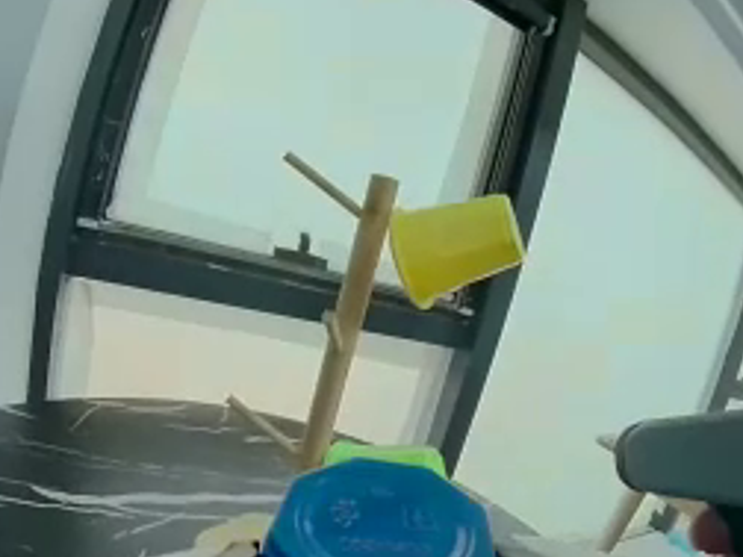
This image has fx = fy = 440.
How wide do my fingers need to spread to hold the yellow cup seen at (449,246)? roughly 5.2 centimeters
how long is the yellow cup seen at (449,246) Approximately 7.9 centimeters.
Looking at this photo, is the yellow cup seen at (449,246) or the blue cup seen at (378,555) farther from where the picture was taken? That would be the yellow cup.
